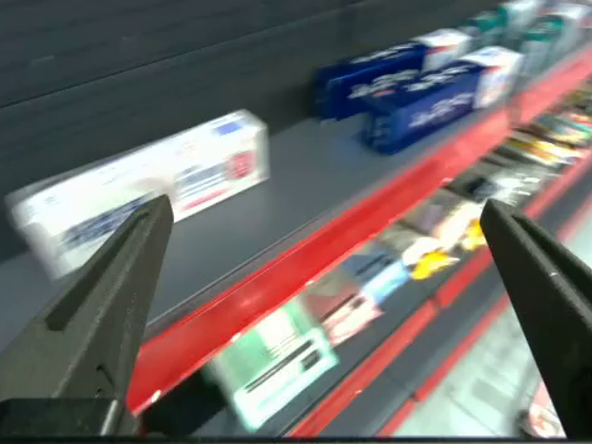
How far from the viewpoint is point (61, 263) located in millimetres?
322

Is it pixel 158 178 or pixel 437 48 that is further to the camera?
pixel 437 48

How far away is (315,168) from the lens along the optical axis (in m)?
0.411

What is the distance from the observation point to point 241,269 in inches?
12.63

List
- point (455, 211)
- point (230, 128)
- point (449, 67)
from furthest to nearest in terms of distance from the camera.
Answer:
point (455, 211), point (449, 67), point (230, 128)

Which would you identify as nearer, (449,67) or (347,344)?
(449,67)

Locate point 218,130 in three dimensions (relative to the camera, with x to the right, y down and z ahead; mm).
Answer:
(-67, -81, 362)

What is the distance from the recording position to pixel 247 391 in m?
0.605

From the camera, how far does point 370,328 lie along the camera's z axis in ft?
2.442

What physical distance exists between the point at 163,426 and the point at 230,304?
42.6 cm

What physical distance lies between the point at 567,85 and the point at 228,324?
608mm

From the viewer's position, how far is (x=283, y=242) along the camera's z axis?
34.1cm

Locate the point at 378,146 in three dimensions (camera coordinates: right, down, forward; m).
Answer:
(0.084, -0.078, 0.418)

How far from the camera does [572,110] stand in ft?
4.281

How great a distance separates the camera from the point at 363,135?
1.417 feet

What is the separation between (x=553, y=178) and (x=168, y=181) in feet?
3.503

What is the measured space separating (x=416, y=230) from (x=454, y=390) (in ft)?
1.902

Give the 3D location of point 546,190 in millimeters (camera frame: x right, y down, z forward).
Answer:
(647, -81, 1040)

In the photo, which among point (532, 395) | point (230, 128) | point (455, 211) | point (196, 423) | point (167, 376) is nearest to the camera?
point (167, 376)

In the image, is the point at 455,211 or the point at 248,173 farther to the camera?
the point at 455,211

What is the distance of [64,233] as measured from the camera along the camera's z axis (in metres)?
0.311

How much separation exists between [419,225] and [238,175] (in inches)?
24.00

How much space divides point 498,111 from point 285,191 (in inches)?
11.68
